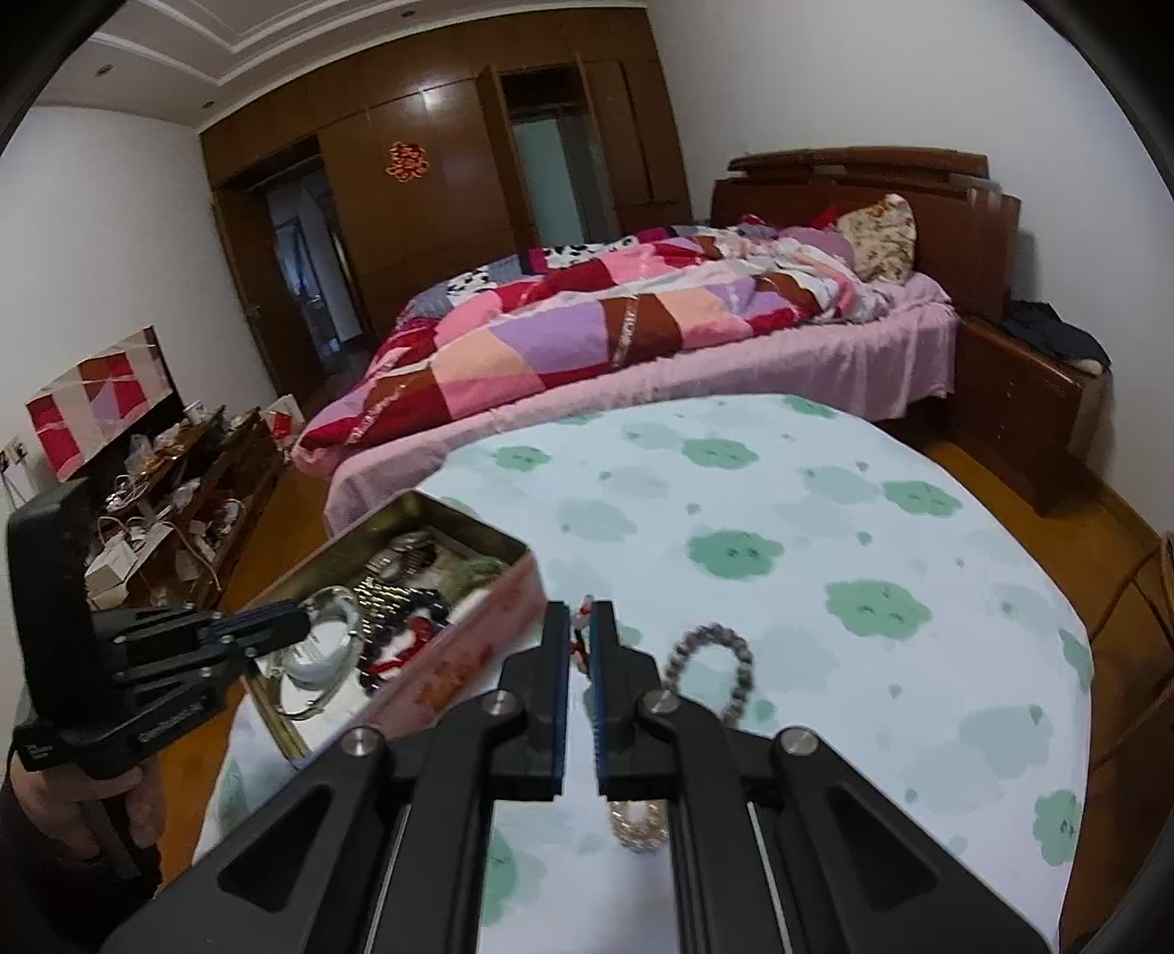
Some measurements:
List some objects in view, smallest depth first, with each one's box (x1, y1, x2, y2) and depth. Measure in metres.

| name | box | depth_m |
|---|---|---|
| colorful patchwork quilt | [299, 228, 890, 452] | 1.046 |
| floral pillow | [836, 194, 916, 283] | 1.138 |
| red wall decoration | [385, 141, 429, 183] | 2.388 |

